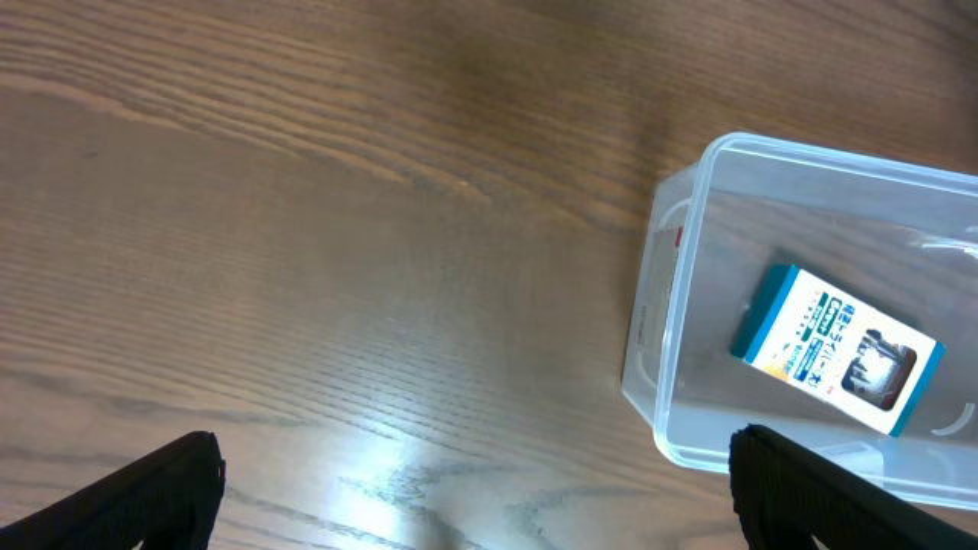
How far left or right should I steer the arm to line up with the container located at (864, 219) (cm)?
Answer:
Right by 28.5 centimetres.
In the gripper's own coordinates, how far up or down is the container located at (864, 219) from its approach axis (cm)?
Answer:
Down by 5.5 centimetres.
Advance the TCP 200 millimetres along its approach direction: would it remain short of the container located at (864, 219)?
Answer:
Yes.
